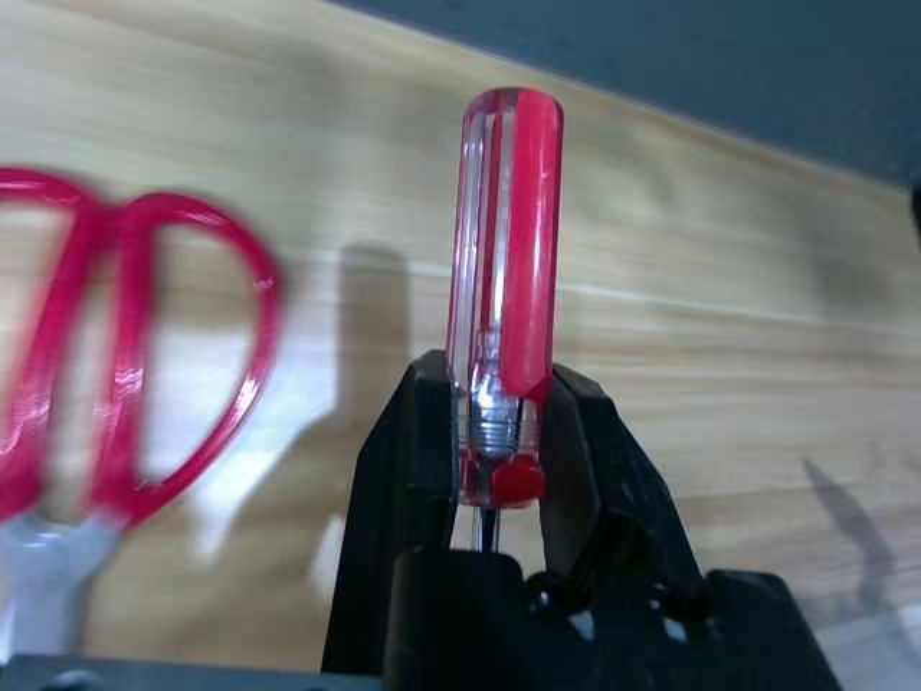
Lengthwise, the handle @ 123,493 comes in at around 8.1cm.
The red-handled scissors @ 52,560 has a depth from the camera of 12.6cm.
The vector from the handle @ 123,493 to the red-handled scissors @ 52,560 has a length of 1.9cm.
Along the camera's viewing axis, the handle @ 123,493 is 13.6cm out.
